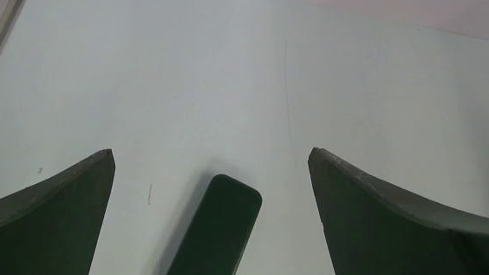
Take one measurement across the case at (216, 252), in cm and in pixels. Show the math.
Physical span ≈ 6.9 cm
Endpoints: (183, 237), (239, 262)
Span in pixels = √((239 − 183)² + (262 − 237)²) = 61 px
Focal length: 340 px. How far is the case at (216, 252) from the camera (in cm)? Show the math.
Distance = focal length × physical span / span in pixels = 340 × 6.9 / 61 = 38.5 cm
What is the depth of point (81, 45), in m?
0.504
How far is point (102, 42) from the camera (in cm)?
51.3
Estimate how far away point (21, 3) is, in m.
0.542
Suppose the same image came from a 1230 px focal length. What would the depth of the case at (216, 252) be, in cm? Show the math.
Distance = focal length × physical span / span in pixels = 1230 × 6.9 / 61 = 139.1 cm
